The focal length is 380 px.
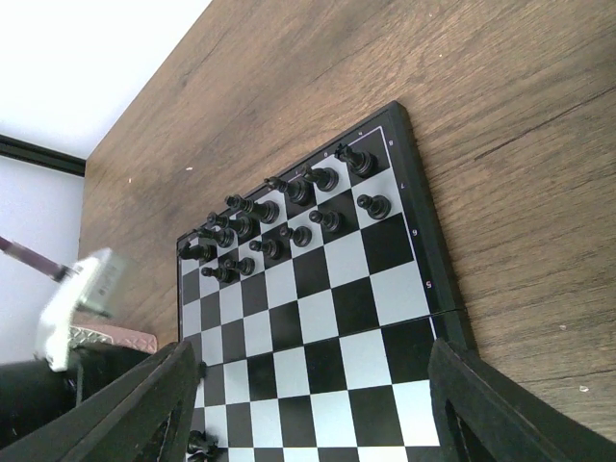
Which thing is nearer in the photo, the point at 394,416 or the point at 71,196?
the point at 394,416

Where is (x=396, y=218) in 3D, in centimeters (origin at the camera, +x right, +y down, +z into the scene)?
(5.6, -0.8, 23.3)

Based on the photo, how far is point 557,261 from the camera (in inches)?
7.28

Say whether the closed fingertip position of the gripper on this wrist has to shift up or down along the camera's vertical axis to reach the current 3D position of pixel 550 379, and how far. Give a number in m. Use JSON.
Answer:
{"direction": "down", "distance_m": 0.037}

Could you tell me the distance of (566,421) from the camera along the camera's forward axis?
58 mm

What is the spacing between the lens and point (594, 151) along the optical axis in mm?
183

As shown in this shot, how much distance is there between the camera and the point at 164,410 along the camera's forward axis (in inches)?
3.13

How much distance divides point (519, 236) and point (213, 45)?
0.44 m

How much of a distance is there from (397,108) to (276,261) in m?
0.14

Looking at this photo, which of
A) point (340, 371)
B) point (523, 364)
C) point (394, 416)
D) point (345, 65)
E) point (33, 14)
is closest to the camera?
point (523, 364)

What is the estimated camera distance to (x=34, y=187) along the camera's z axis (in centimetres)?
75.2

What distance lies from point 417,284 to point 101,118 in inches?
28.73

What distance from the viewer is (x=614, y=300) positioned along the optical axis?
0.17m

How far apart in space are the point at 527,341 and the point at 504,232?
57 mm

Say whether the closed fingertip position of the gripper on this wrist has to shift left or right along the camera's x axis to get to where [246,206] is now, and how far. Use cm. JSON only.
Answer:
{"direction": "left", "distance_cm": 4.7}

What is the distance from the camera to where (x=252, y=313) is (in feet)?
1.00

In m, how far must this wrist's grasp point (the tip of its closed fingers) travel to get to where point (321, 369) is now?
0.16

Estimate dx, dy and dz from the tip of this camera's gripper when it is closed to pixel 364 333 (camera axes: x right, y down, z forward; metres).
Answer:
(0.034, 0.029, 0.137)

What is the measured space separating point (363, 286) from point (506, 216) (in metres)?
0.09

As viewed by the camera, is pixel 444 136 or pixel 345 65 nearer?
pixel 444 136

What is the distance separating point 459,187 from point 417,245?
45mm

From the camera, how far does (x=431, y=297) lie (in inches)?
8.20

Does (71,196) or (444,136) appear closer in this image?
(444,136)

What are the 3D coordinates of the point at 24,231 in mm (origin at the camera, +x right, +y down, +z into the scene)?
(-538, 1, 710)

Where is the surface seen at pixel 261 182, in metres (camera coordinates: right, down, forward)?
(-0.043, -0.046, 0.360)

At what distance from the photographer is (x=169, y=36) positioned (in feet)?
1.94

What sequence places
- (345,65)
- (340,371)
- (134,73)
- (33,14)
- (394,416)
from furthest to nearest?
(134,73) → (33,14) → (345,65) → (340,371) → (394,416)
